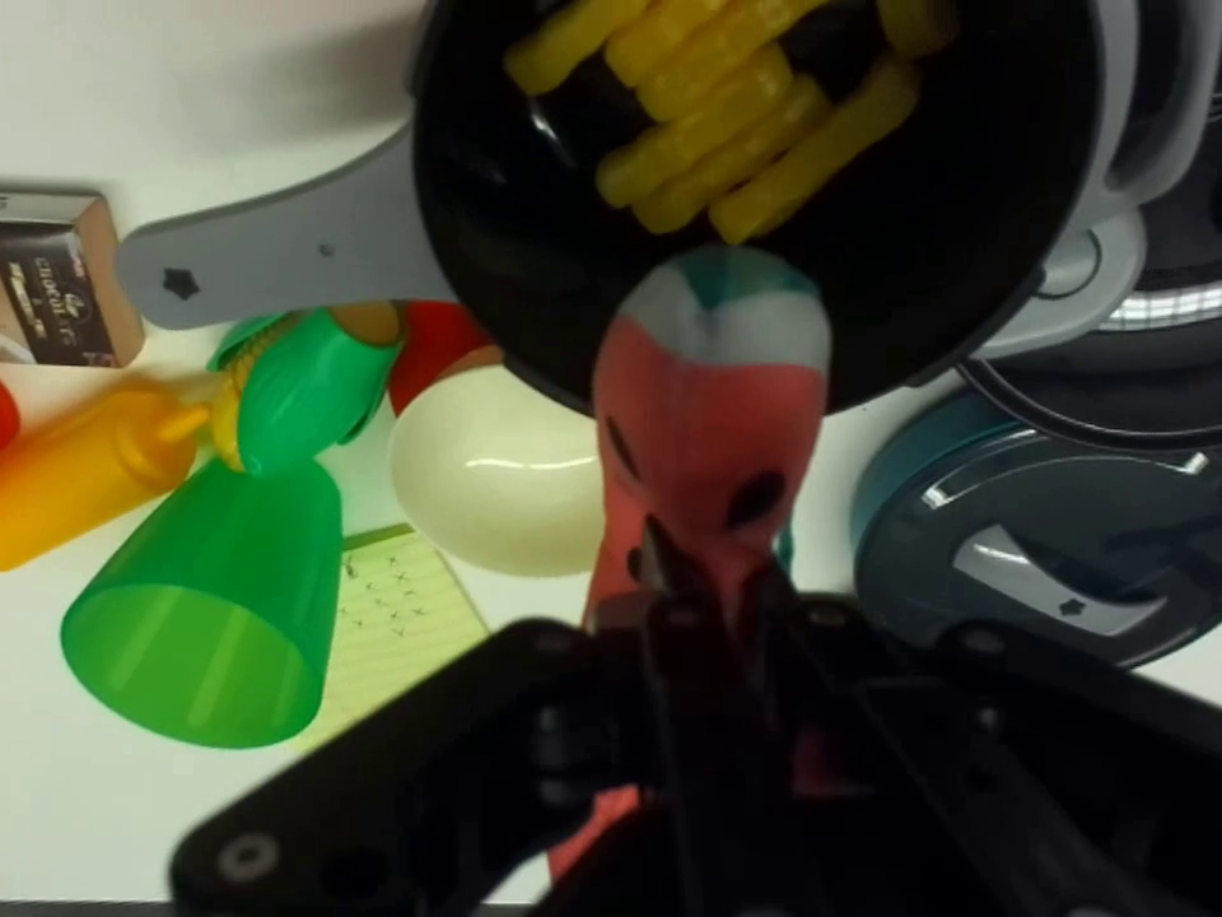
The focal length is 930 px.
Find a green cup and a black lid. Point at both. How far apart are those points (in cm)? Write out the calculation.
Green cup: pixel (199, 619), depth ≈ 32.3 cm
Black lid: pixel (1076, 543), depth ≈ 27.2 cm
Gap in the image plane ≈ 27.5 cm
Depth gap = 32.3 - 27.2 = 5.1 cm
Straight-line distance = sqrt(gap in the image plane^2 + depth gap^2) = sqrt(27.5^2 + 5.1^2) = 28.0 cm
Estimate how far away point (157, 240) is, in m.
0.192
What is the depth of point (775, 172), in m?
0.223
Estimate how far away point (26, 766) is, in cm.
47.4
